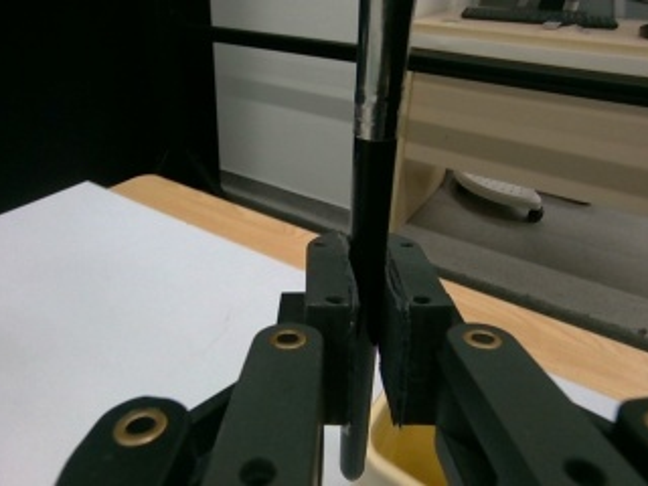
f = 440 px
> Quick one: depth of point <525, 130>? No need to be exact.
Approximately 1.24 m
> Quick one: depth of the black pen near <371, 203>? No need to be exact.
Approximately 0.09 m
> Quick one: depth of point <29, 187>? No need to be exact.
Approximately 1.19 m
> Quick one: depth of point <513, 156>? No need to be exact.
Approximately 1.29 m
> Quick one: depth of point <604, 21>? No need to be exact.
Approximately 1.23 m
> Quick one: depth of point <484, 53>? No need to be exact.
Approximately 1.15 m
